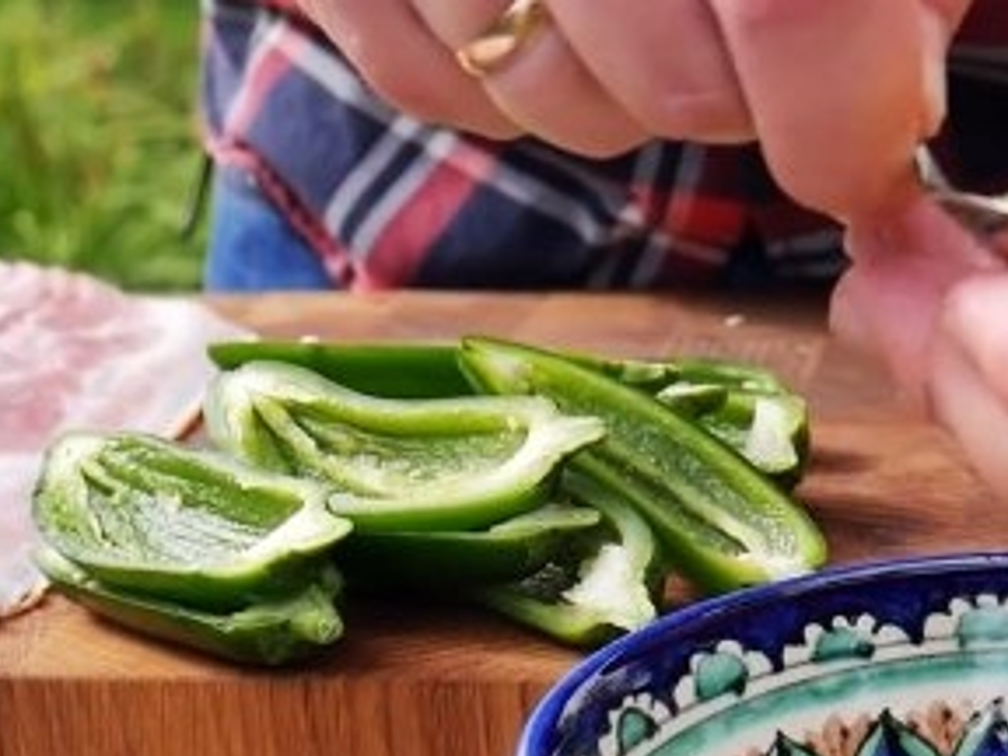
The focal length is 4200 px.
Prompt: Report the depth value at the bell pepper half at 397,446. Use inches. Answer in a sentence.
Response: The bell pepper half at 397,446 lies at roughly 32.8 in from the camera.

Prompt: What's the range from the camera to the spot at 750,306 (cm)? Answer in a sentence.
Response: From the lens, the spot at 750,306 is about 101.3 cm away.

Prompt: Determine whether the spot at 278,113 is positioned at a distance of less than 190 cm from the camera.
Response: Yep

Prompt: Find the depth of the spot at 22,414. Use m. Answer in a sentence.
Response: The spot at 22,414 is at a depth of 0.902 m.

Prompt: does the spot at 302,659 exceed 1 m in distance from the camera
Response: Nope

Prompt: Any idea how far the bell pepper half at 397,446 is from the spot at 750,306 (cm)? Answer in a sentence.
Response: The actual distance between the bell pepper half at 397,446 and the spot at 750,306 is close to 19.6 cm.

